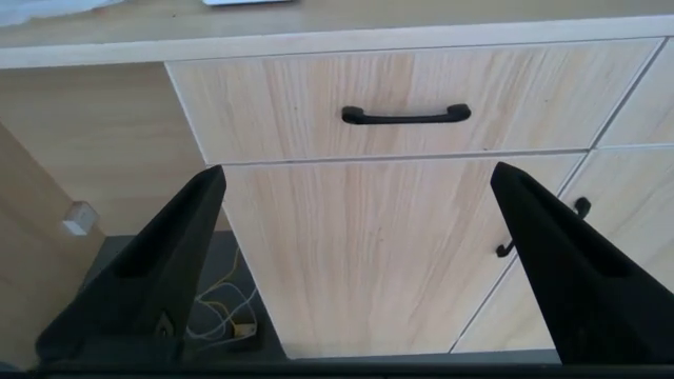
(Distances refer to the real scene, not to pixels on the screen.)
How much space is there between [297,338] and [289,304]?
7.92 inches

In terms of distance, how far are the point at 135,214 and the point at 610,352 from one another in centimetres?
134.3

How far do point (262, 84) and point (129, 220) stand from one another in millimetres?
1116

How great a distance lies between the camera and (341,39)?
0.31 metres

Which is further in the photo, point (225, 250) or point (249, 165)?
point (225, 250)

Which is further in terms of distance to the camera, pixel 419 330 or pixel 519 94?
pixel 419 330

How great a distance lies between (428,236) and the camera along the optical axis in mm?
582

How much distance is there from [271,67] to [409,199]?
28.3cm

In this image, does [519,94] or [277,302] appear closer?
[519,94]

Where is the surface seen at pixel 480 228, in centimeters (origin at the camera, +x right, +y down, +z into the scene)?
(23.8, 6.9, 57.0)

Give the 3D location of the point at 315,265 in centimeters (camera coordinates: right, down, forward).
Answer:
(-3.7, 14.1, 61.8)

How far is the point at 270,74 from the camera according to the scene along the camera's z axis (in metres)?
0.32

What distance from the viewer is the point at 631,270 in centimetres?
7.8

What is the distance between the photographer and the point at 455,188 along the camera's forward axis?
19.57 inches

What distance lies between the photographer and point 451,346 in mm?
989

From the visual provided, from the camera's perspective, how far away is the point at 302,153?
1.353ft

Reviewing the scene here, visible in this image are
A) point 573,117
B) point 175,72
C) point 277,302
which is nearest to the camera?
point 175,72

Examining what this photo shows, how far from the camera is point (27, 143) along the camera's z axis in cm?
93.1

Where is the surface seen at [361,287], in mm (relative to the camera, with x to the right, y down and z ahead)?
(51, 202, 691)

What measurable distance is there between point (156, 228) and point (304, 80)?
0.27 meters

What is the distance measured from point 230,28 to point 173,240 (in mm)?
285

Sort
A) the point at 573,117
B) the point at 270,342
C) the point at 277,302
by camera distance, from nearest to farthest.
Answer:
1. the point at 573,117
2. the point at 277,302
3. the point at 270,342

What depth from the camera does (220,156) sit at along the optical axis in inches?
15.92
